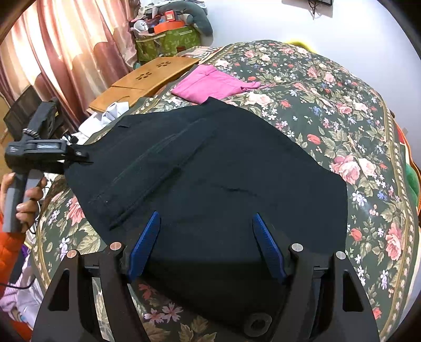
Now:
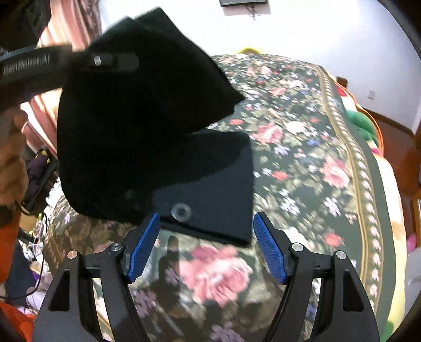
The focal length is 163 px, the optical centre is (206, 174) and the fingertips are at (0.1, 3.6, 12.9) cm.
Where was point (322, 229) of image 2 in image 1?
[373, 302]
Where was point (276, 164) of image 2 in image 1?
[354, 217]
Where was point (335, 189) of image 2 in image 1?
[390, 261]
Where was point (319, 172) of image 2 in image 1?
[384, 239]
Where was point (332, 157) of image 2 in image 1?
[395, 224]
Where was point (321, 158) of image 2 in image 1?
[388, 222]
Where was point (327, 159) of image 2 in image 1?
[392, 225]
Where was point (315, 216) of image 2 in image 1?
[372, 289]
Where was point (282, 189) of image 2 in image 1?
[357, 255]
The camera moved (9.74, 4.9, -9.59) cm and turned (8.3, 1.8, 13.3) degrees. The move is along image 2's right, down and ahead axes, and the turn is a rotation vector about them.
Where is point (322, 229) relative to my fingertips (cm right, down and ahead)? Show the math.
Same point in image 1: (373, 302)
Lens distortion: too large to triangulate
Estimated depth ≈ 14.0 cm
Right of the camera ≈ 13.0 cm
Down from the camera ≈ 6.1 cm
From the fingertips = (right, down, depth) − fingertips = (13.0, 6.1, 14.0) − (0.1, 3.6, 12.9) = (12.9, 2.5, 1.1) cm
If I closed now, would that point be between the fingertips? no
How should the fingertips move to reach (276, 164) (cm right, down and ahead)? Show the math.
Same point in image 1: (354, 217)
Lens distortion: too large to triangulate
Estimated depth ≈ 24.4 cm
Right of the camera ≈ 11.2 cm
Down from the camera ≈ -1.7 cm
From the fingertips = (right, down, depth) − fingertips = (11.2, -1.7, 24.4) − (0.1, 3.6, 12.9) = (11.1, -5.3, 11.5) cm
If I closed now, would that point be between the fingertips? no
